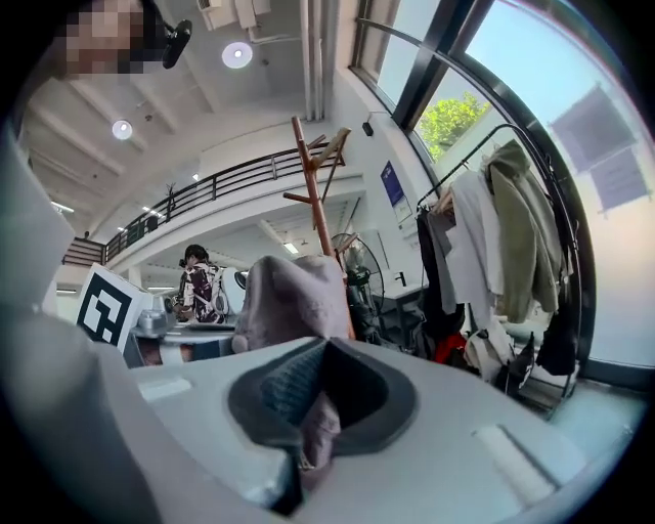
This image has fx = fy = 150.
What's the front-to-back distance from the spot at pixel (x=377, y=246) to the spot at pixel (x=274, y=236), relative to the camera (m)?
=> about 1.17 m
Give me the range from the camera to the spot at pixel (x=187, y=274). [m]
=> about 0.99 m
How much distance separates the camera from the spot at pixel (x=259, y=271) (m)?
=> about 0.13 m
